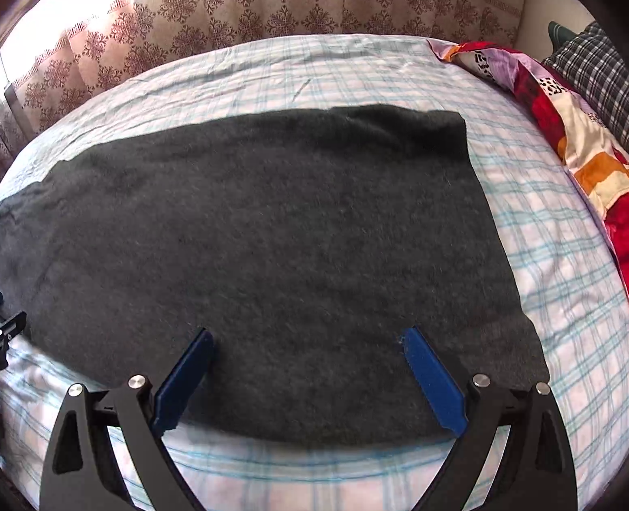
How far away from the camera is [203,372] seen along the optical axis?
0.099 m

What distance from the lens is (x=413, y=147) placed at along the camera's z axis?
0.168 m

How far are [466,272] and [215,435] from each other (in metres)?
0.173

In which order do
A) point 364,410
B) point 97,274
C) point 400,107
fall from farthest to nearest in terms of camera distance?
point 400,107 > point 97,274 > point 364,410

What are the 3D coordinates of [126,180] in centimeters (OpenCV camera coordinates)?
(-17.2, -7.0, 17.3)

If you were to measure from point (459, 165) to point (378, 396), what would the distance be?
6.83 inches

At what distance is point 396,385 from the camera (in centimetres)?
10.6

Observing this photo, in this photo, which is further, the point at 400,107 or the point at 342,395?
the point at 400,107

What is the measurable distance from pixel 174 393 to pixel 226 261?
0.084m

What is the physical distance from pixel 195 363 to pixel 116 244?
0.411 ft

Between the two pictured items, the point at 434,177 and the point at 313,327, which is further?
the point at 434,177

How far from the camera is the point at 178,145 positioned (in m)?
0.189

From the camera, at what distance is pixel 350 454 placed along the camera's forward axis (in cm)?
9.3

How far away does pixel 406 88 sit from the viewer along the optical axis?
258mm

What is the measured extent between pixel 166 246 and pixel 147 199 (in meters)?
0.055

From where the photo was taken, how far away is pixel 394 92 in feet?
0.815

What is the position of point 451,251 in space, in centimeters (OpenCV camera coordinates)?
(8.5, -0.3, 13.8)

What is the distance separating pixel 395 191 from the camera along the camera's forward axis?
0.521 ft

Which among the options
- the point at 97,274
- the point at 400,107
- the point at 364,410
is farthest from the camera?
the point at 400,107

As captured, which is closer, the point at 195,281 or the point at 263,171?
the point at 195,281

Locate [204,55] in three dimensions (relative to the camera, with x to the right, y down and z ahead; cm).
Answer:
(-23.0, -42.7, 36.1)

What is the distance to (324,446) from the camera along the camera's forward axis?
9.6 centimetres

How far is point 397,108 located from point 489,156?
117 millimetres
